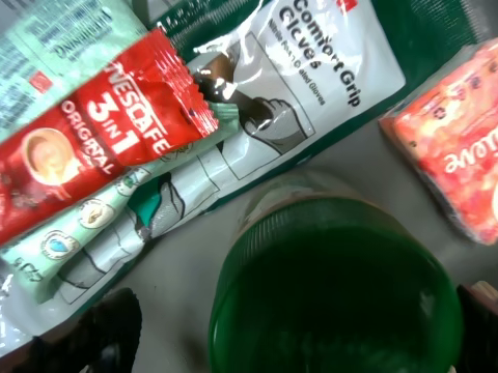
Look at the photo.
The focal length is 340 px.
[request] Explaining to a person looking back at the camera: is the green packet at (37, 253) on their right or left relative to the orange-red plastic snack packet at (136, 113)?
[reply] right
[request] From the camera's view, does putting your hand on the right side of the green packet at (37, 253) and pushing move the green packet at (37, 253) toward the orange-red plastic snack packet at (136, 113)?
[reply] no
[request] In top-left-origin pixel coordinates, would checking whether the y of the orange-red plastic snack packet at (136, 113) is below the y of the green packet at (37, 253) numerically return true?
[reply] yes
